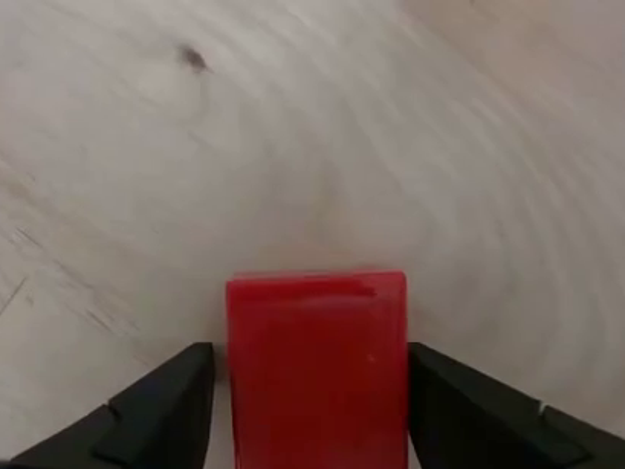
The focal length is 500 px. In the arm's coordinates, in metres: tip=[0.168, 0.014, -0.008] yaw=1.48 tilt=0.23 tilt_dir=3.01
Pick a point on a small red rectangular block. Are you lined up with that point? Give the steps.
Small red rectangular block: pixel (318, 326)
Going straight down, the gripper lands at: (306, 361)
Offset right in the image ≈ 0.000 m
Offset up in the image ≈ 0.011 m
Image right, in the arm's axes = (cos(yaw), sin(yaw)) = (cos(1.48), sin(1.48)) = (0.091, 0.996)
Image up, in the arm's axes = (-sin(yaw), cos(yaw)) = (-0.996, 0.091)
Move = offset right × image right + offset up × image up = 0.000 × (0.091, 0.996) + 0.011 × (-0.996, 0.091) = (-0.011, 0.001) m
Goal = tip + move = (0.168, 0.014) + (-0.011, 0.001) = (0.157, 0.015) m
Distance to move = √((-0.011)² + 0.001²) = 0.011 m
Lined up (within 0.02 m)? 0.011 < 0.02, so yes
